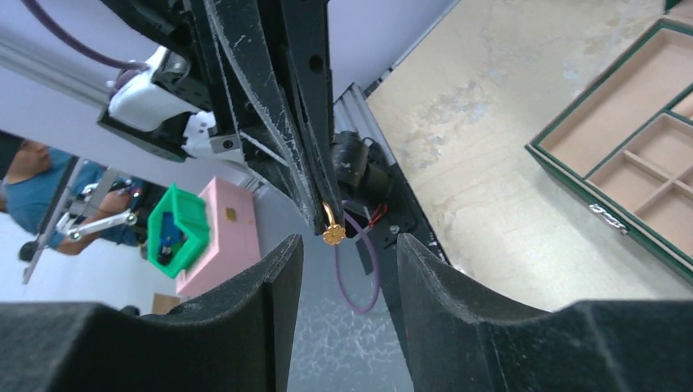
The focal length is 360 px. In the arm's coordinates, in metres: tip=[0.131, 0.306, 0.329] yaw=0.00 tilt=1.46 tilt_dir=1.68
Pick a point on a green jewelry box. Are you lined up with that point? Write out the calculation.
Green jewelry box: pixel (614, 146)
Spot straight below the gripper: (577, 331)
Offset right in the picture ~ 0.091 m
Offset up in the picture ~ 0.154 m
Picture right, in the arm's axes = (cos(yaw), sin(yaw)) = (cos(0.00), sin(0.00)) = (1.000, 0.000)
Picture up, in the arm's axes = (-sin(yaw), cos(yaw)) = (0.000, 1.000)
Move = offset right * picture right + offset up * picture up = 0.091 * (1.000, 0.000) + 0.154 * (0.000, 1.000) = (0.091, 0.154) m
Target = tip + move = (0.131, 0.306) + (0.091, 0.154) = (0.222, 0.460) m
Distance to move = sqrt(0.091**2 + 0.154**2) = 0.179 m
Lined up (within 0.02 m)? 0.179 >= 0.02, so no
